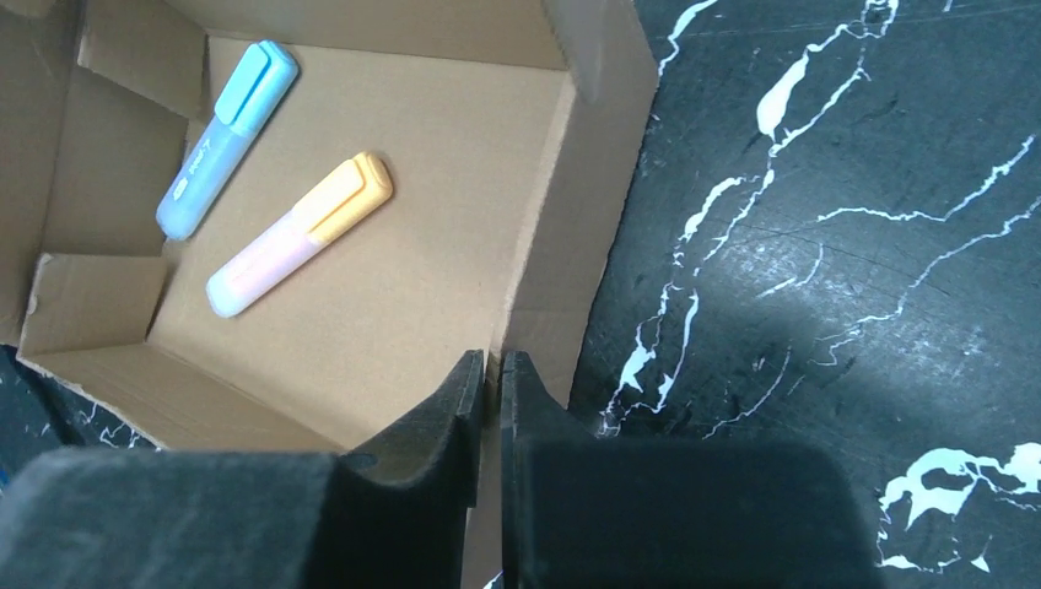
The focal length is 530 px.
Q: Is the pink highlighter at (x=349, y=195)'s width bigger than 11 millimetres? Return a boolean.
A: true
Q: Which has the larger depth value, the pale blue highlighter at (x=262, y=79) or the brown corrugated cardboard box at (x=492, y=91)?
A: the pale blue highlighter
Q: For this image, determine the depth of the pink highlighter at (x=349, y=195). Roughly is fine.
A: 22 centimetres
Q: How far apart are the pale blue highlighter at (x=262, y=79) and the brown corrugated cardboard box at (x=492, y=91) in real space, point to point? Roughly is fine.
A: 12 centimetres
